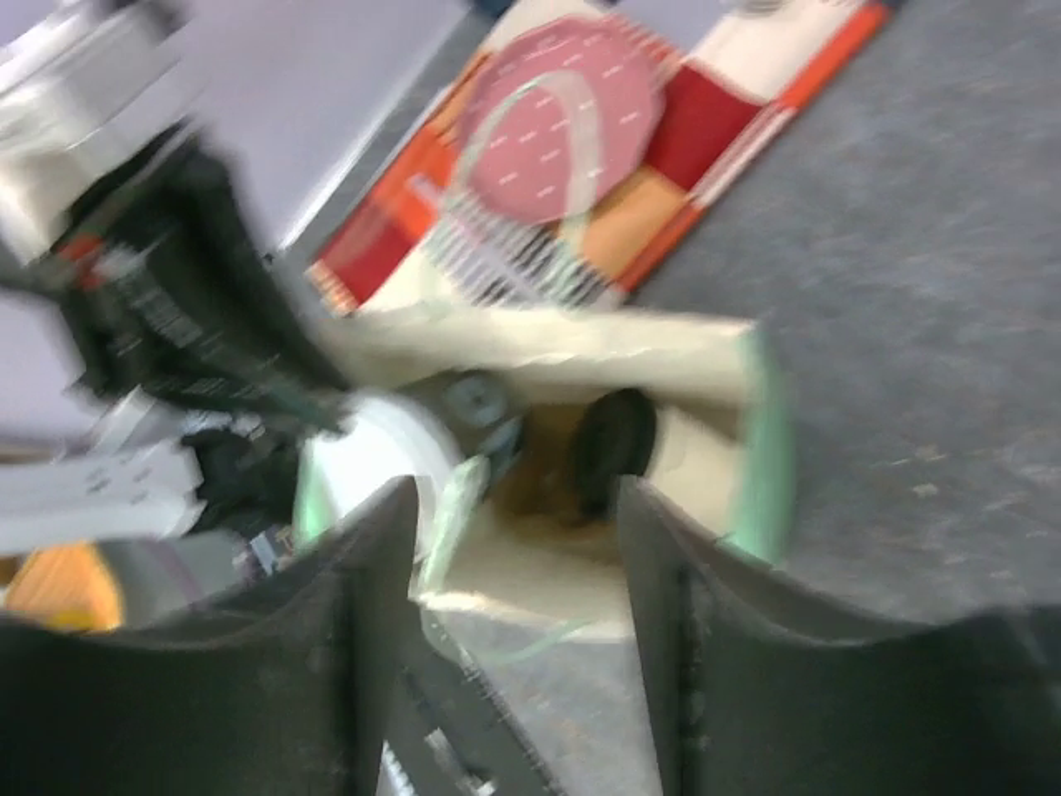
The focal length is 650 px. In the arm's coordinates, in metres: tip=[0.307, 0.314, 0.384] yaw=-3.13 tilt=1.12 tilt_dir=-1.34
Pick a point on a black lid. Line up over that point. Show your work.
Black lid: at (614, 443)
Going straight down, the gripper lands at: (734, 520)
Gap right in the picture ≈ -0.050 m
Gap up in the picture ≈ 0.045 m
Picture right, in the arm's axes = (cos(yaw), sin(yaw)) = (cos(-3.13), sin(-3.13)) = (-1.000, -0.012)
Picture up, in the arm's axes = (-sin(yaw), cos(yaw)) = (0.012, -1.000)
Move = gap right × picture right + gap up × picture up = -0.050 × (-1.000, -0.012) + 0.045 × (0.012, -1.000) = (0.051, -0.044) m
New position = tip + move = (0.307, 0.314) + (0.051, -0.044) = (0.358, 0.270) m
Distance to move = √(0.051² + (-0.044)²) = 0.067 m
Lined up already (within 0.02 m)? 0.067 ≥ 0.02, so no
